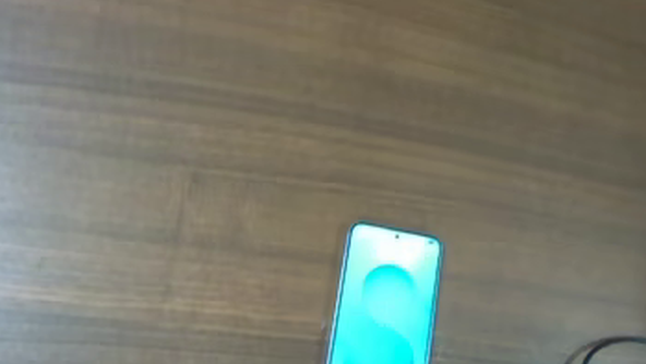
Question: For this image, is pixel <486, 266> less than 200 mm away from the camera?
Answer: No

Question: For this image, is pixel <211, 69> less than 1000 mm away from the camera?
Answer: Yes

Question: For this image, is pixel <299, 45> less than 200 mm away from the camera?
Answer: No

